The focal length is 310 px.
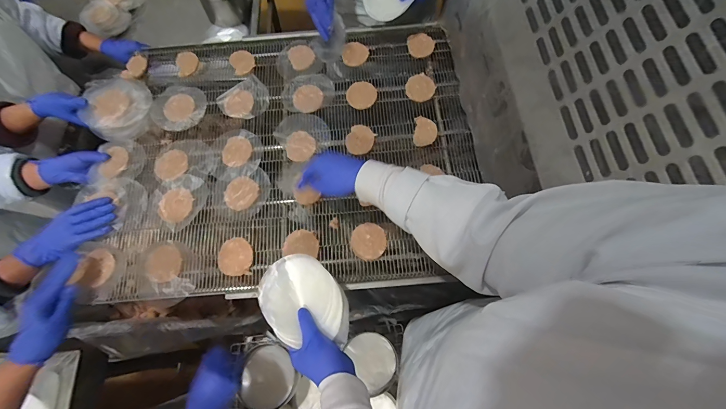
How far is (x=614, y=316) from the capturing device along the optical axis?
0.18 m

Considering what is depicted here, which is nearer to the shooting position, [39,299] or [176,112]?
[39,299]

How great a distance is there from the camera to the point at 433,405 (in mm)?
242

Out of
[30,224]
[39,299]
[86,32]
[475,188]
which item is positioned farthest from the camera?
[86,32]

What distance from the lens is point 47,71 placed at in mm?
885

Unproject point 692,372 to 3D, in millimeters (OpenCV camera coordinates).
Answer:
(148, 75, 141)

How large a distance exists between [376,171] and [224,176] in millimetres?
366

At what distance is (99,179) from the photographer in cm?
66.6

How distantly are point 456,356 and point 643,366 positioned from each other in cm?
12.6

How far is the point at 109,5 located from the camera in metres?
1.05

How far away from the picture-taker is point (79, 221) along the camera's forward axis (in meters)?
0.61

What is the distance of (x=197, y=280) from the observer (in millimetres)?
604

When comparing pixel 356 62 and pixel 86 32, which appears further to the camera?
pixel 86 32

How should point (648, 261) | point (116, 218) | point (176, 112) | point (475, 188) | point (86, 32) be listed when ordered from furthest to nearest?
point (86, 32) → point (176, 112) → point (116, 218) → point (475, 188) → point (648, 261)

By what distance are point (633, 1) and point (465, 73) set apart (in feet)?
0.97

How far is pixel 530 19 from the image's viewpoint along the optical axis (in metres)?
0.47

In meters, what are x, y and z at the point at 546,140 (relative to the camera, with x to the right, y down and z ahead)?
(0.252, -0.087, 0.431)

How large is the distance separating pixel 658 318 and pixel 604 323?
25 mm

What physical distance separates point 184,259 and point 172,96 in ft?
1.26

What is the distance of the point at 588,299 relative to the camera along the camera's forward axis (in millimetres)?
201

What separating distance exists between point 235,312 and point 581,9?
1.00 metres

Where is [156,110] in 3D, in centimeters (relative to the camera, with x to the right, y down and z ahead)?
(-48.1, -22.0, 73.1)
